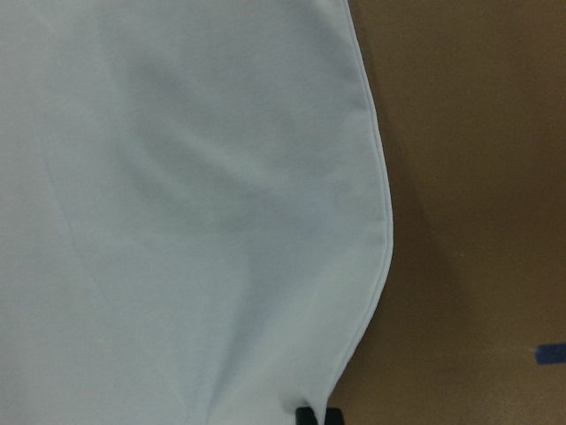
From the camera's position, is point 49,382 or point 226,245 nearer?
point 226,245

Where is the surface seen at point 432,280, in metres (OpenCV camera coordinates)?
(0.077, 0.036, 0.214)

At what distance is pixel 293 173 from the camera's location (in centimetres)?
22.3

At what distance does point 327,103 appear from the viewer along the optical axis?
0.719 feet

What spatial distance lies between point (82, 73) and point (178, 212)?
102mm

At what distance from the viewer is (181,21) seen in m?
0.23

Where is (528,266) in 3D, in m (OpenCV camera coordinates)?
(0.123, 0.028, 0.206)

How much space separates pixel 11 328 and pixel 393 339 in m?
0.23

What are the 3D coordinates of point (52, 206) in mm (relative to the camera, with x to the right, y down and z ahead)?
(-141, -3, 248)

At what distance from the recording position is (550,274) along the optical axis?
8.05 inches

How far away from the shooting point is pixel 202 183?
0.23 metres

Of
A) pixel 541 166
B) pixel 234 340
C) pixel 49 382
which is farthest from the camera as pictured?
pixel 49 382

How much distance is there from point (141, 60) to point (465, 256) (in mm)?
209

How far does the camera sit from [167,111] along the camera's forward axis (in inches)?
9.22

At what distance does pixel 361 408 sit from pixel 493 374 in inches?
2.80

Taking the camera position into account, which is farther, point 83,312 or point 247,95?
point 83,312

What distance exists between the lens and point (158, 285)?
0.783 ft

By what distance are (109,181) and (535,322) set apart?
0.24 meters

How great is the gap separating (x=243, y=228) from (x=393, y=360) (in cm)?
10.7

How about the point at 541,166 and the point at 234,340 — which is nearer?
the point at 541,166

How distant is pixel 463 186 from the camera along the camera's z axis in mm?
210

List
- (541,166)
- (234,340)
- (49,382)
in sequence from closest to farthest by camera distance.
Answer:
(541,166) → (234,340) → (49,382)

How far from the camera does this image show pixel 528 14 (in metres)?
0.20
